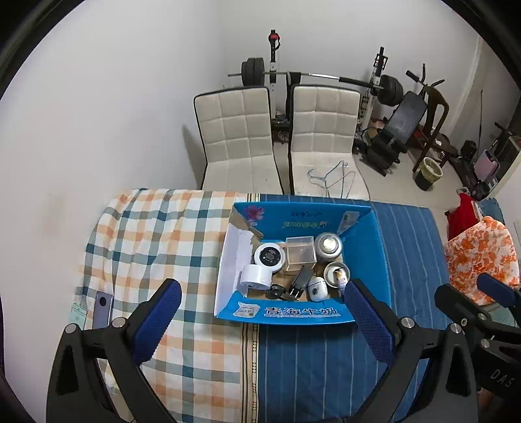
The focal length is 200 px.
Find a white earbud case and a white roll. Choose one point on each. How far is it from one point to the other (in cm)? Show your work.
White earbud case: pixel (316, 289), depth: about 41.2 cm
White roll: pixel (256, 277), depth: about 40.0 cm
Offset across the image: about 13.7 cm
Depth offset = 41.2 - 40.0 = 1.2 cm
Distance = sqrt(offset across the image^2 + depth offset^2) = sqrt(13.7^2 + 1.2^2) = 13.8 cm
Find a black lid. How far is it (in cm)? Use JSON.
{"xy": [269, 256], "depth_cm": 46.1}
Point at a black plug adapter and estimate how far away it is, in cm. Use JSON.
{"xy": [300, 280], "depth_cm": 40.2}
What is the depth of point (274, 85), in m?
1.539
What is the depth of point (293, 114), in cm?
94.7
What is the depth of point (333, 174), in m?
1.028
